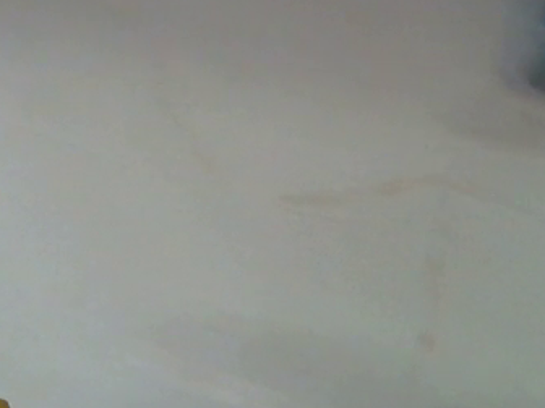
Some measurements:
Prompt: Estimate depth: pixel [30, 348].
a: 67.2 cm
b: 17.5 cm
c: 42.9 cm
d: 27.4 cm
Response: b

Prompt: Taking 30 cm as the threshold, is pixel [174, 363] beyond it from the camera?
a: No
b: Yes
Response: a

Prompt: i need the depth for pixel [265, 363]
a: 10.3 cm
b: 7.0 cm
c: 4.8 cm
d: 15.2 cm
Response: d

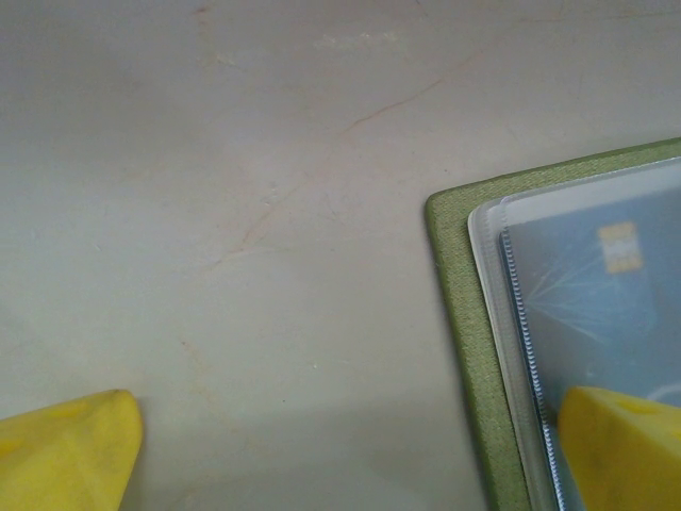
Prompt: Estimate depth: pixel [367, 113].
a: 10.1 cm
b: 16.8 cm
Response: a

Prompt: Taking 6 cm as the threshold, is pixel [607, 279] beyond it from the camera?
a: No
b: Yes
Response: b

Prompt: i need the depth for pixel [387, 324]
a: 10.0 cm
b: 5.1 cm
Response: a

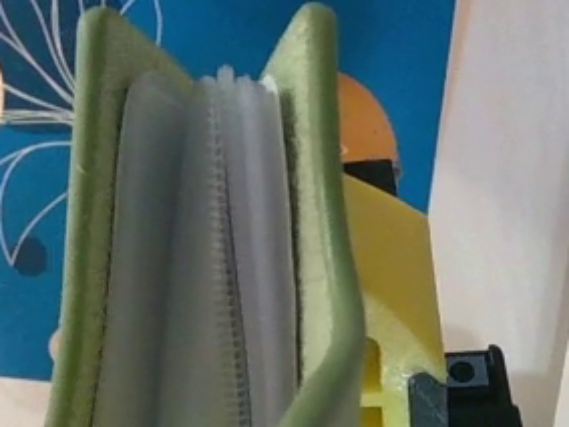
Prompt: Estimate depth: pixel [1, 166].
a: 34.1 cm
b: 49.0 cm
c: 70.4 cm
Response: c

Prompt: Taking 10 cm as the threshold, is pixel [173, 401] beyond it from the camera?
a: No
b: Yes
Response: a

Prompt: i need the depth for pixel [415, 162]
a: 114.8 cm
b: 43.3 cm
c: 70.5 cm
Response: c

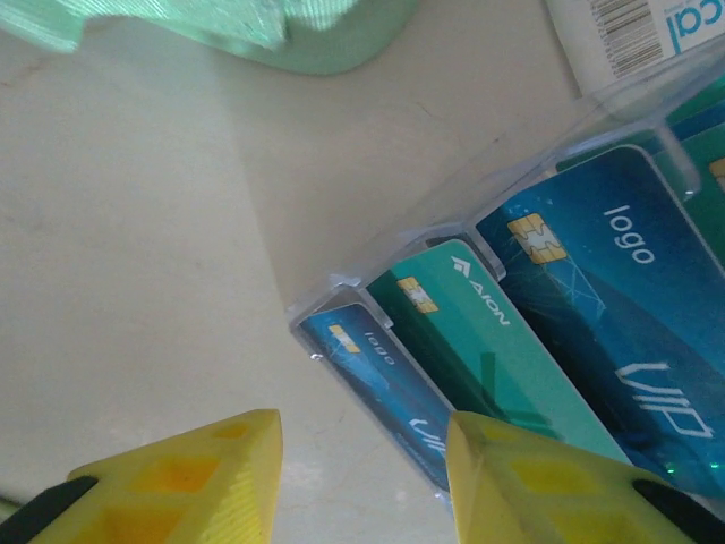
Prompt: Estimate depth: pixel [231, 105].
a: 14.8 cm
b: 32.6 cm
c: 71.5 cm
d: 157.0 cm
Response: a

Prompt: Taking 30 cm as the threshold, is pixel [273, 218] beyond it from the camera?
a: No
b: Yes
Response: a

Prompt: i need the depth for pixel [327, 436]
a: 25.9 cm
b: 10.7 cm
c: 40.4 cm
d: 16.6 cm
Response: d

